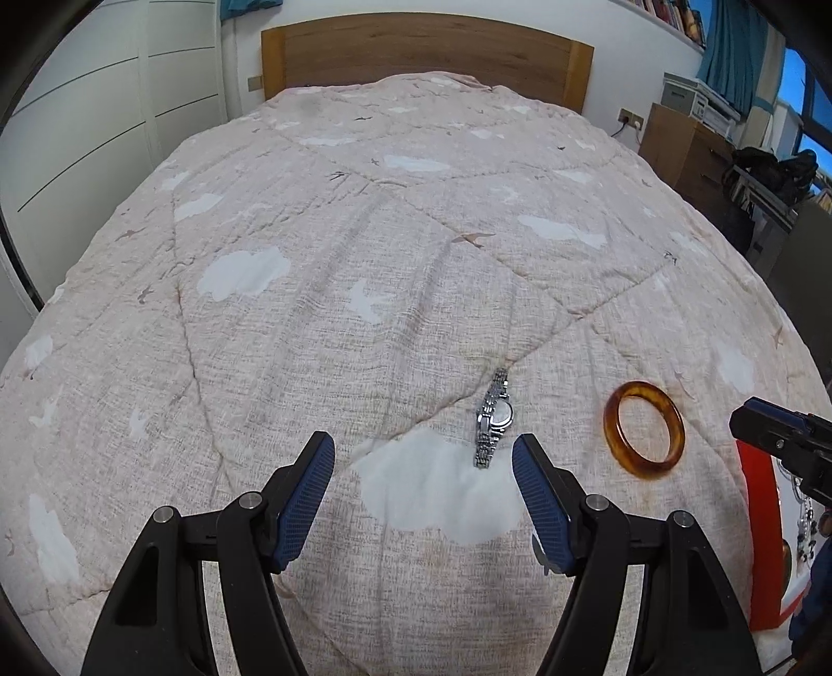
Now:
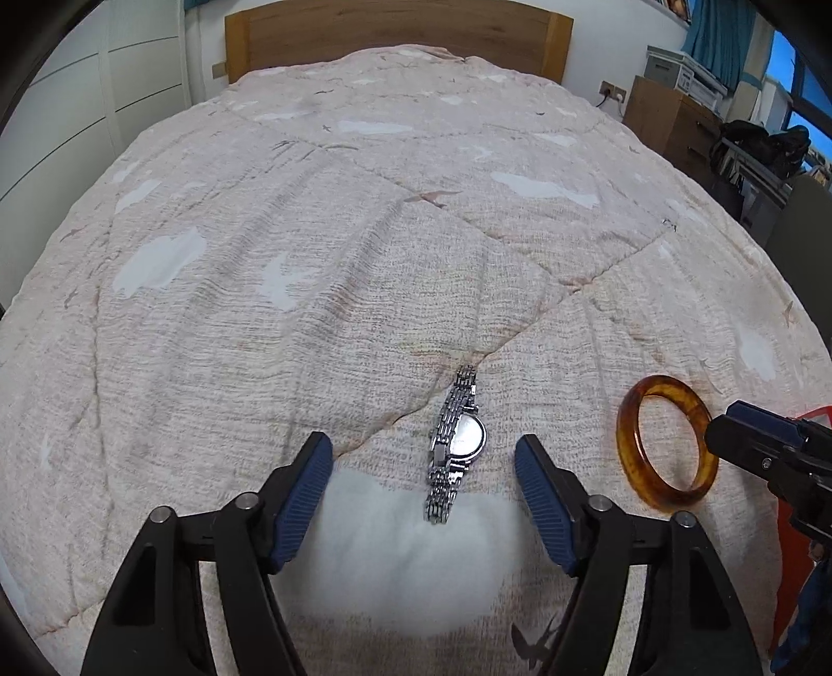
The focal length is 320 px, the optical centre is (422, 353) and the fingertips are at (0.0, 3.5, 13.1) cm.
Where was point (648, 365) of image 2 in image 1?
[631, 374]
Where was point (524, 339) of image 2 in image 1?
[540, 352]
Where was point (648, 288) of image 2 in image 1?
[638, 316]
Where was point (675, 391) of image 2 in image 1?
[651, 393]
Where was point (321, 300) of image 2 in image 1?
[402, 319]
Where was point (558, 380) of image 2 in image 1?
[563, 381]
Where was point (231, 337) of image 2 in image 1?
[332, 340]
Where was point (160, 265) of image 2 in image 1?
[247, 277]
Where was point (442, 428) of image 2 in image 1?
[486, 408]
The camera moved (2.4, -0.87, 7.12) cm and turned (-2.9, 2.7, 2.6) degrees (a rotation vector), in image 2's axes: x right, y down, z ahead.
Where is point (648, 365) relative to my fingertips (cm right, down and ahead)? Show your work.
Match in image 1: (631, 374)
Lens distortion: too large to triangulate
Depth by eye ≈ 15.7 cm
Right of the camera ≈ 13.5 cm
Down from the camera ≈ 0.7 cm
From the fingertips = (right, down, depth) − fingertips = (13.5, 0.7, 15.7) − (0.0, 3.5, 13.1) = (13.5, -2.8, 2.6) cm
Between the fingers? no
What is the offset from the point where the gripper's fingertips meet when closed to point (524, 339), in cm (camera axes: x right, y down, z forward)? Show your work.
Match in image 1: (540, 352)
Lens distortion: small
With the camera's turn undone = (540, 352) rotated by (2.9, -2.7, -2.6) degrees = (523, 331)
Shift in y = 331 − 339 = -8 px, too small to triangulate
Depth by eye ≈ 16.1 cm
Right of the camera ≈ 5.3 cm
Down from the camera ≈ -0.8 cm
From the fingertips = (right, down, depth) − fingertips = (5.3, -0.8, 16.1) − (0.0, 3.5, 13.1) = (5.3, -4.3, 3.0) cm
Between the fingers? no
